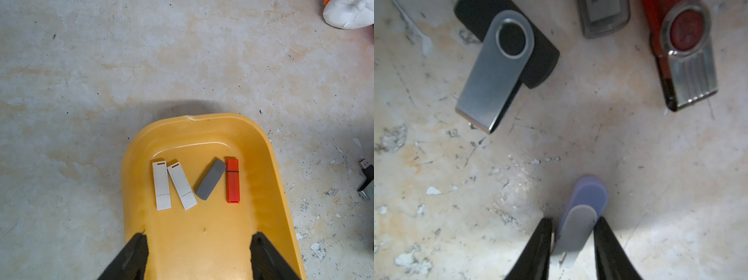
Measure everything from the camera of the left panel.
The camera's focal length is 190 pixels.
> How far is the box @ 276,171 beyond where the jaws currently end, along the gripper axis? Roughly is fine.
104 mm
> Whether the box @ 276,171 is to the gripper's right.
Yes
